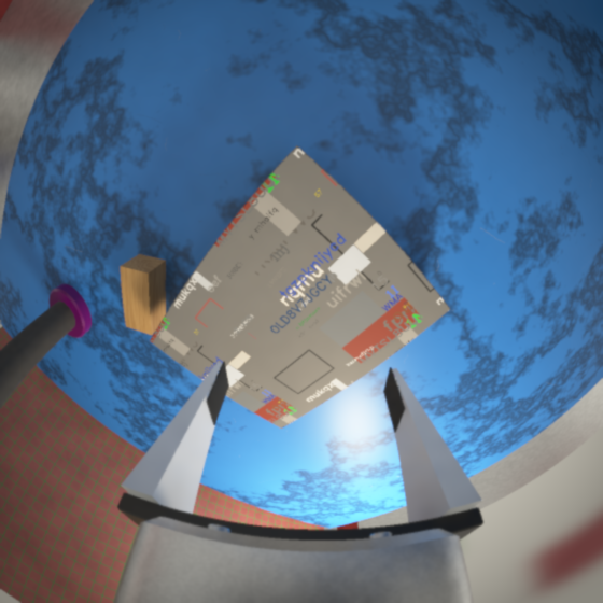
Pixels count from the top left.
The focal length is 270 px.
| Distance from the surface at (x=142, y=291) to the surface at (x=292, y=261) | 0.17 m |
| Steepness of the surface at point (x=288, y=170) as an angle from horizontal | 0 degrees |
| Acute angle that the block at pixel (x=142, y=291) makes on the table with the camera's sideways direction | 76 degrees |
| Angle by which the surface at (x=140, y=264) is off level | 90 degrees |
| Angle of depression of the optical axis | 62 degrees |
